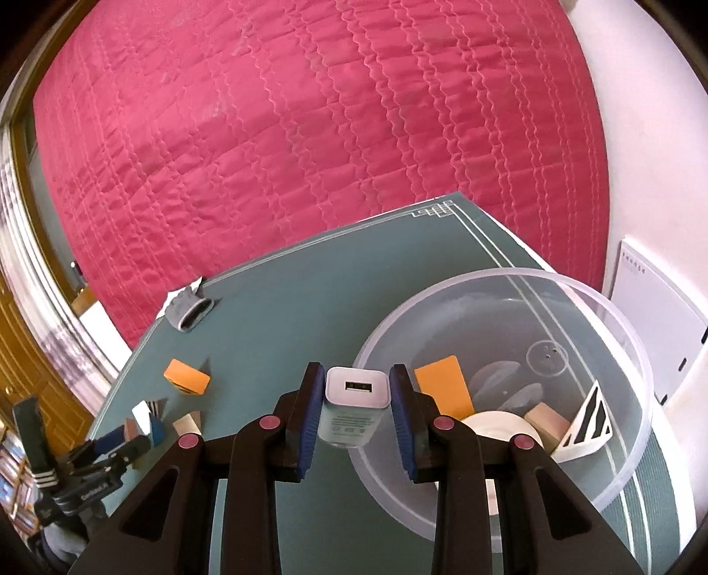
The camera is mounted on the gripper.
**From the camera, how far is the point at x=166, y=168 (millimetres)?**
477mm.

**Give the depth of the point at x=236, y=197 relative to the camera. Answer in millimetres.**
530mm.

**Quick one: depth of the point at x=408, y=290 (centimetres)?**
31cm.

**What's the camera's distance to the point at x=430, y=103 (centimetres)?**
42cm.

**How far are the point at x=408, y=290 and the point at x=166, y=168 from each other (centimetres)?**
61cm.

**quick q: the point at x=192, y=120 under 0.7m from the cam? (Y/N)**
Y.

